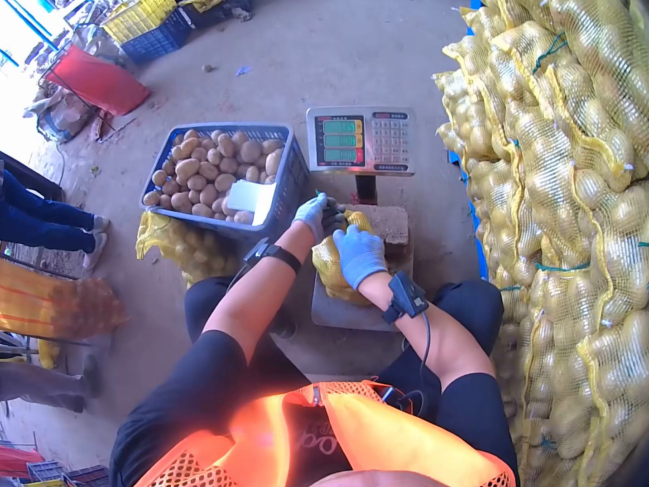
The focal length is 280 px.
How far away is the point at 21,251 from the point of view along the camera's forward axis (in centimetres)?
123.7

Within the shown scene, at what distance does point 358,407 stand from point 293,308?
24.87 inches

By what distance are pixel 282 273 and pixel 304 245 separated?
8.3 centimetres

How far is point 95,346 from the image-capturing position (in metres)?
0.949

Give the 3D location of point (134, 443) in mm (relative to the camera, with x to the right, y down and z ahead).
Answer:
(-149, 178, 149)

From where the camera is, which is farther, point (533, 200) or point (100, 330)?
point (100, 330)

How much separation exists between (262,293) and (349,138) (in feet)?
1.303

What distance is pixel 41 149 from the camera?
1.662 meters

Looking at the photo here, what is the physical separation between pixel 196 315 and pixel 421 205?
79.0 centimetres

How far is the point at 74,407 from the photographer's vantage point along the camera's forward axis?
81.3cm

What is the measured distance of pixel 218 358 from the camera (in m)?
0.305

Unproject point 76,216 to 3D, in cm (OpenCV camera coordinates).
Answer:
(-125.2, -11.8, 100.1)

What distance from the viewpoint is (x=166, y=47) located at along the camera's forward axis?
1.466 metres

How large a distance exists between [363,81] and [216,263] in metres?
1.043

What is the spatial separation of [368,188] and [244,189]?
373 millimetres

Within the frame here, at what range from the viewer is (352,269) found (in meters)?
0.491

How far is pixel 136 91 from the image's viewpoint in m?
1.351

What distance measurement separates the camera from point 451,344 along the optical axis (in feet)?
1.212

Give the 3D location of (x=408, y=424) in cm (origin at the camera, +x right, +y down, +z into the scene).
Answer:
(9.9, 19.6, 24.8)
